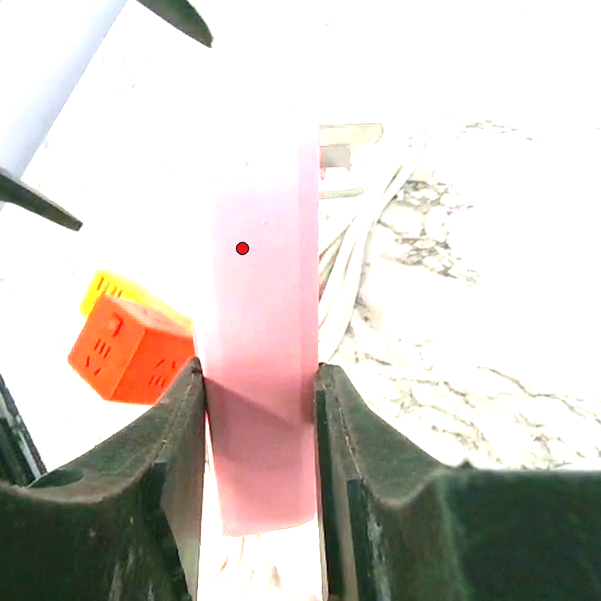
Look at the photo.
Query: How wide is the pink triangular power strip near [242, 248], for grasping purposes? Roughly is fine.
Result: 3 cm
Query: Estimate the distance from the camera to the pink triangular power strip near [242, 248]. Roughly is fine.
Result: 12 cm
